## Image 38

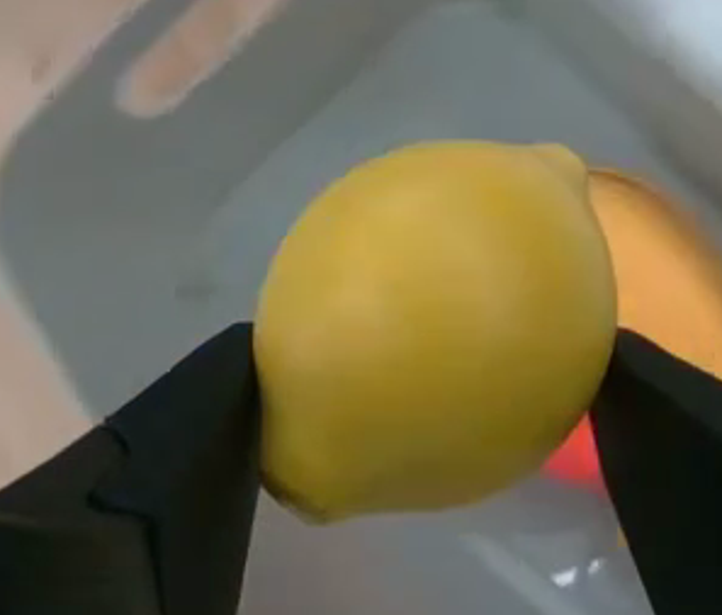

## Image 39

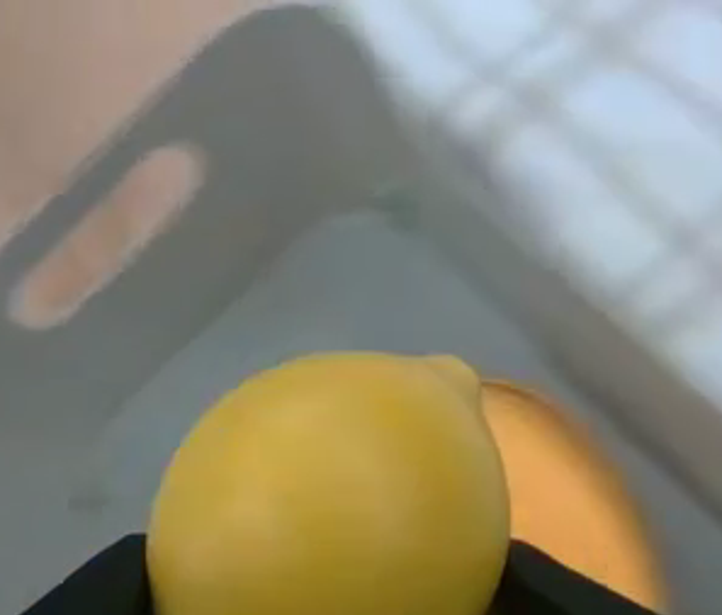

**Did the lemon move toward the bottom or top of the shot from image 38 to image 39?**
bottom

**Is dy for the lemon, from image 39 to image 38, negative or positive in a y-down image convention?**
negative

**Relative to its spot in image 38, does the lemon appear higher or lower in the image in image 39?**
lower

